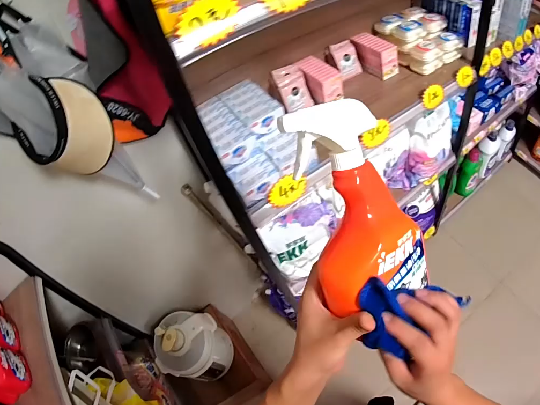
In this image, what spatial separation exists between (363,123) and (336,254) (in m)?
0.130

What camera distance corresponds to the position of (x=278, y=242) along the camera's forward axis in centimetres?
93.1

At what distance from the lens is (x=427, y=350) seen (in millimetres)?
275

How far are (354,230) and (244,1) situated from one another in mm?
407

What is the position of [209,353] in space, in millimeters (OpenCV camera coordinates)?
(-258, 584, 1180)

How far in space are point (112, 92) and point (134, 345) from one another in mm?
1125

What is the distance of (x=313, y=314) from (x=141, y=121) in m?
0.669

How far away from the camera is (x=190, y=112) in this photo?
0.483 m

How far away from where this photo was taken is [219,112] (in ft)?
2.580

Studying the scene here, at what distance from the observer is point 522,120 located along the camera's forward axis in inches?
64.56

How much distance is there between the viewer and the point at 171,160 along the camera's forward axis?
988 millimetres

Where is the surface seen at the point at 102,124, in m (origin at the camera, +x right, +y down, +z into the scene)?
(-0.346, -0.149, 0.591)

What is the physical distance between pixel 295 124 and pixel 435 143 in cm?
96.1

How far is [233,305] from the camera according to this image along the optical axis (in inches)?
67.39

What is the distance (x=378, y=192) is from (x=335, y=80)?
620 millimetres

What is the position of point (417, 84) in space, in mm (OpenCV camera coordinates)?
(449, -374, 906)

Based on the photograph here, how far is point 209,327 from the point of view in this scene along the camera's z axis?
124.4cm

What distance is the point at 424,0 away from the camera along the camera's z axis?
957 millimetres
